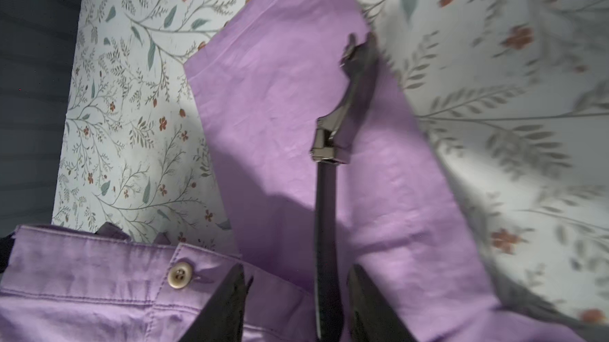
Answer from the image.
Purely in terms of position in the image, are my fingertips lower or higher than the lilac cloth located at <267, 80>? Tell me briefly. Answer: In the image, the fingertips appear lower than the lilac cloth located at <267, 80>.
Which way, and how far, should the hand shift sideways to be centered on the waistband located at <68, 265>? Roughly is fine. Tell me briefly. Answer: Approximately 17 cm left.
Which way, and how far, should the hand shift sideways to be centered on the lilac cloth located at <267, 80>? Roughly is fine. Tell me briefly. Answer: Approximately 3 cm left.
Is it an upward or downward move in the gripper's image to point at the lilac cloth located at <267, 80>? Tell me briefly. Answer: Up from the camera's view.
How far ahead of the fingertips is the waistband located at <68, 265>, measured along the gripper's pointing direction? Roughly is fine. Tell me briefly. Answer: The waistband located at <68, 265> is 5 cm ahead.
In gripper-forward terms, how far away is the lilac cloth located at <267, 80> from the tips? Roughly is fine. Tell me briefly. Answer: That'd be 15 cm.
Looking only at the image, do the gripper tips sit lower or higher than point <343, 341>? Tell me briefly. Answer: In the image, the gripper tips appear higher than point <343, 341>.
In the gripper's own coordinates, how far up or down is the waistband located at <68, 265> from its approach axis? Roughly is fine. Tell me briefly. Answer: Move 6 cm down.
